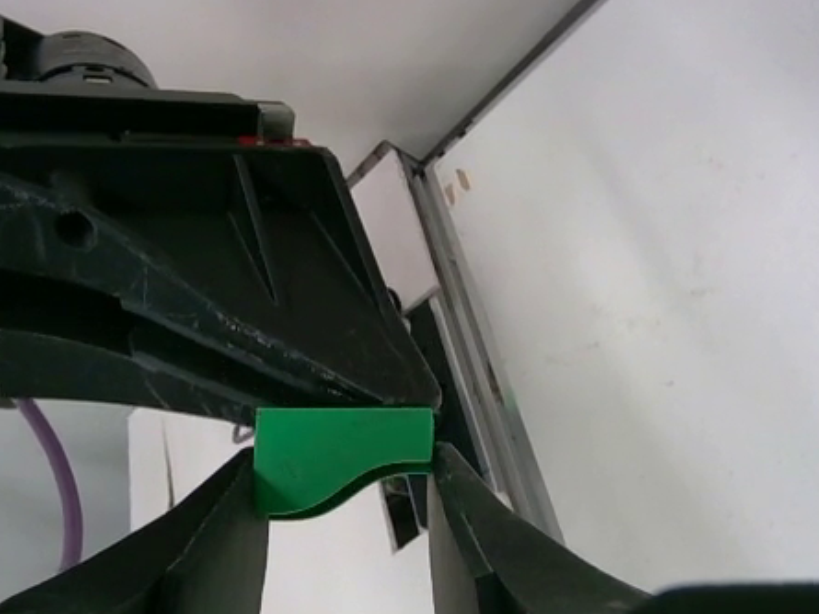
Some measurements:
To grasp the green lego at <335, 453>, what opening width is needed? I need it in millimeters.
Best guess: 16 millimeters.

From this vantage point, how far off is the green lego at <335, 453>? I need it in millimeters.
131 millimeters, roughly.

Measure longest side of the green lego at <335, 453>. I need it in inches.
close to 1.2 inches

